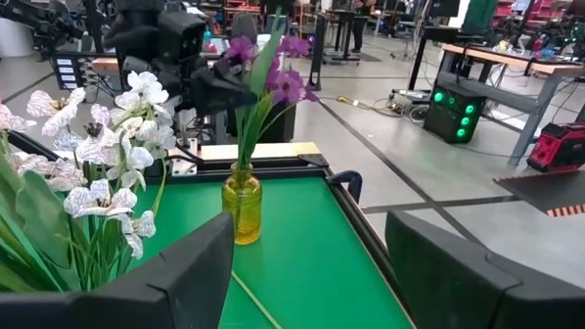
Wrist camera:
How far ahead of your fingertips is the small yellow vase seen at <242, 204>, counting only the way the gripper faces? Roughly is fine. 14 in
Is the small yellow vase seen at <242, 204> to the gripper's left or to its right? left
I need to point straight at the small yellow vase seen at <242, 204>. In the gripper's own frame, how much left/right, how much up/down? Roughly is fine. 2 in to the left, then 6 in down
